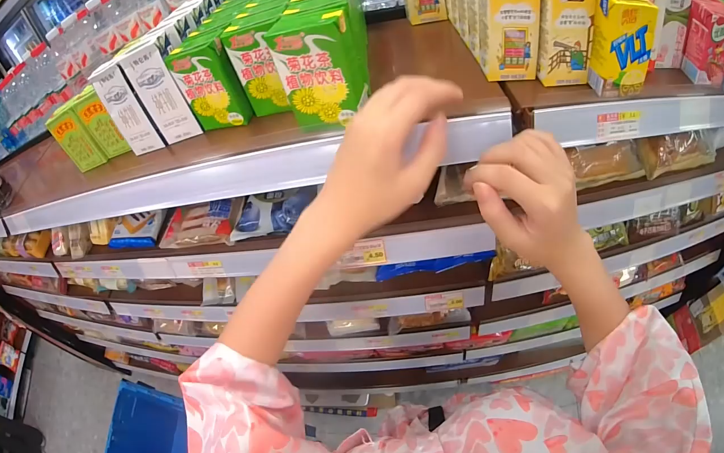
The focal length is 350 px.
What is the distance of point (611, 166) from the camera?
39.3 cm

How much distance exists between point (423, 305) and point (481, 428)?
35.6 cm

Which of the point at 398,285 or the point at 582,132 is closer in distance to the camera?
the point at 582,132

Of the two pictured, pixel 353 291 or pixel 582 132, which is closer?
pixel 582 132

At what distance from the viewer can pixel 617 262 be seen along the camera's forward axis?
568 millimetres

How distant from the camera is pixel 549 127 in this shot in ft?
0.938

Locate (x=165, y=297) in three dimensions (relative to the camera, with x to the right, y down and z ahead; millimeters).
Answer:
(-443, 172, 688)

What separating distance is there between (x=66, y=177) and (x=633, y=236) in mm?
1326

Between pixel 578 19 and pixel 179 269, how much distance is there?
62.7 centimetres

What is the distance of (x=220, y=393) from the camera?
267 mm

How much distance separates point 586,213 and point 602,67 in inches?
8.50

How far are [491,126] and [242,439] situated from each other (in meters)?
0.345

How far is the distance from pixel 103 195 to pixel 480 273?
61.1 cm

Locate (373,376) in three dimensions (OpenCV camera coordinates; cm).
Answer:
(5.1, 57.5, 124.1)

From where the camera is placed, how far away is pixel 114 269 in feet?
1.764

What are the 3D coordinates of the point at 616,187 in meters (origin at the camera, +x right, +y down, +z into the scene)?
(0.365, -0.045, 0.394)

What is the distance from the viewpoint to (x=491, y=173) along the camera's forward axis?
23.0 cm

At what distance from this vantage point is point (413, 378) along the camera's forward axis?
128.1 cm

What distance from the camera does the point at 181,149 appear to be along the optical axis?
382 millimetres

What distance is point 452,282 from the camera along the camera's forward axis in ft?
1.953
